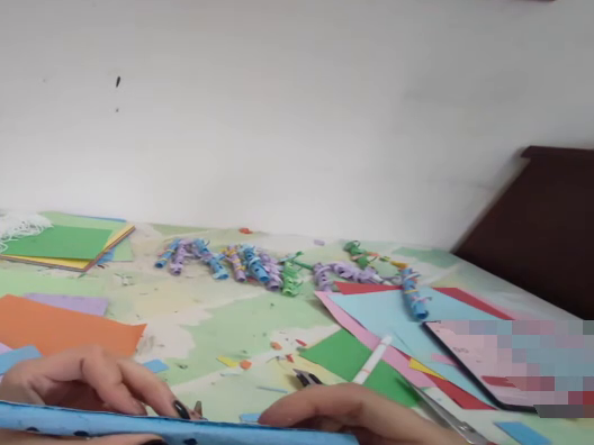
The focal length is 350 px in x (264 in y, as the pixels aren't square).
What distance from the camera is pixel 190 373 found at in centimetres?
31.6

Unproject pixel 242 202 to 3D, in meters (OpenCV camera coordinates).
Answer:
(-0.119, -0.066, 0.885)

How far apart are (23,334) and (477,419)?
1.521 feet

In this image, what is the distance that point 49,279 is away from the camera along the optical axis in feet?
1.401

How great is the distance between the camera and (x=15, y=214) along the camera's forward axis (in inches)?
22.82

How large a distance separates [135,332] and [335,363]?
0.741 ft

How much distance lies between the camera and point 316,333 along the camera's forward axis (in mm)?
467

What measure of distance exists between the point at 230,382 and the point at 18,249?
466 mm

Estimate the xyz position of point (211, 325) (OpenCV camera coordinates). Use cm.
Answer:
(-9.0, 16.2, 41.7)

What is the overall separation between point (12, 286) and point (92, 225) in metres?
0.336

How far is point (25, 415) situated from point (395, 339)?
46.7 centimetres

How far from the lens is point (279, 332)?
44.6 cm

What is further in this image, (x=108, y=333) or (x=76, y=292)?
(x=76, y=292)

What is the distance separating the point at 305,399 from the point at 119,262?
49.6cm

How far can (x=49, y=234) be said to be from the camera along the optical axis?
23.10 inches

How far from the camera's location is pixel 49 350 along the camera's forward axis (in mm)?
280

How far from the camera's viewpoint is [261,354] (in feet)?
1.265

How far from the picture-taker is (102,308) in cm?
38.7

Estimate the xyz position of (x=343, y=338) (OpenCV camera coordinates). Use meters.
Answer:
(0.062, 0.188, 0.472)
